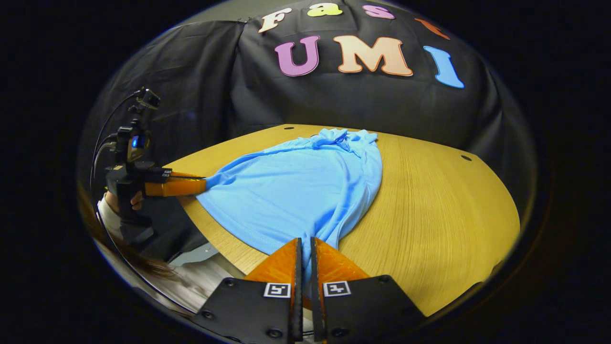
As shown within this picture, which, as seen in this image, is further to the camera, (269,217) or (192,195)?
(192,195)

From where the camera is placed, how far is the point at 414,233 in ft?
0.482

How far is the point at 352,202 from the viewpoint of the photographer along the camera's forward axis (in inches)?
8.32

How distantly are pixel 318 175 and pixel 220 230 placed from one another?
0.668ft

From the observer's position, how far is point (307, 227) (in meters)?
0.177

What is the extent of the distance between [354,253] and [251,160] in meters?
0.320

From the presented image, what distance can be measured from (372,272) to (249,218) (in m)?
0.173

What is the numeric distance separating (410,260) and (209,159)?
0.561 metres

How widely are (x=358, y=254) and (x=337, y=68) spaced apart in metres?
0.823

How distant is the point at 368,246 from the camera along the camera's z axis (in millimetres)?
149

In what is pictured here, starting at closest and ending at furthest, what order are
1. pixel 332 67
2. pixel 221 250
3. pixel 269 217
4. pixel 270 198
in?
pixel 221 250 → pixel 269 217 → pixel 270 198 → pixel 332 67

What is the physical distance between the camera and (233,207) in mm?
216

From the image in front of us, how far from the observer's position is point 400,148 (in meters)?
0.433

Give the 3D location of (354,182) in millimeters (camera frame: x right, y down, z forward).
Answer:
(86, 12, 261)

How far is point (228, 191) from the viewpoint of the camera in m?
0.255

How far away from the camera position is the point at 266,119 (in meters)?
0.875

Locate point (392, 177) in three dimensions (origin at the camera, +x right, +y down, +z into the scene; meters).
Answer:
(0.175, 0.002, 0.275)

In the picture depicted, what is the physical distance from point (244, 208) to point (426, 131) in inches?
30.96

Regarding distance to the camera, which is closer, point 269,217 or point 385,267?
point 385,267

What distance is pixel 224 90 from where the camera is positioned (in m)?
0.755

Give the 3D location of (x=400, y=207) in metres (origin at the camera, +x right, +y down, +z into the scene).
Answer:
(0.144, 0.054, 0.196)

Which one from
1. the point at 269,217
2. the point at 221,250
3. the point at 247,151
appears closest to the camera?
the point at 221,250

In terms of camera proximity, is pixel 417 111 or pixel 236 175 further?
pixel 417 111
